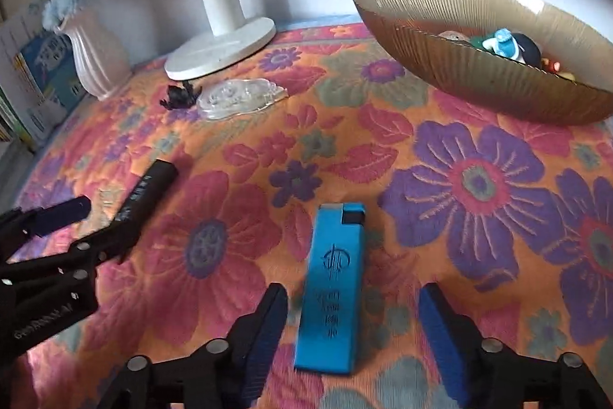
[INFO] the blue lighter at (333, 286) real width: 24 mm.
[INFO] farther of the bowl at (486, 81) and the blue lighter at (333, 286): The bowl.
